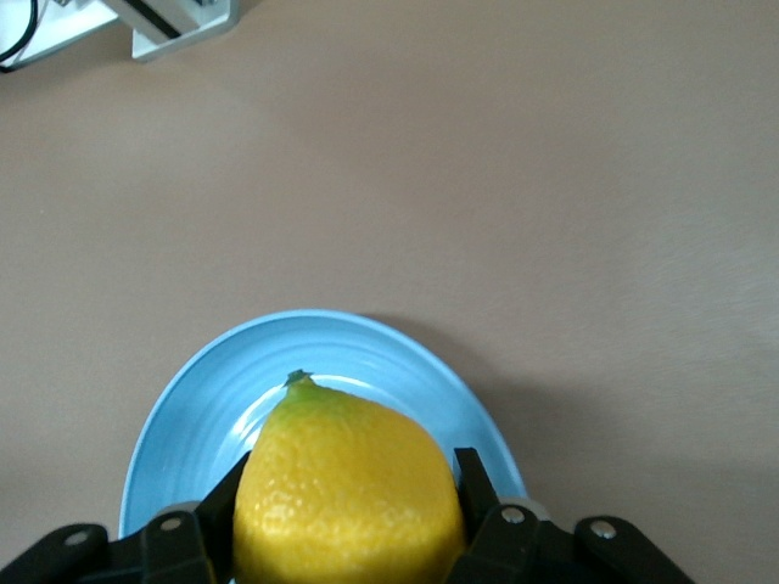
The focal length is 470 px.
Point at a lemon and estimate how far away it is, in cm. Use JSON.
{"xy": [347, 498], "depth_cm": 11.1}
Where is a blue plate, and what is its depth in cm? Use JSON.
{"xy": [207, 419], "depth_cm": 22.9}
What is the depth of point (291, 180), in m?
0.26
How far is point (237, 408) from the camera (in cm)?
22.9
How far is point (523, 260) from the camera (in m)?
0.20
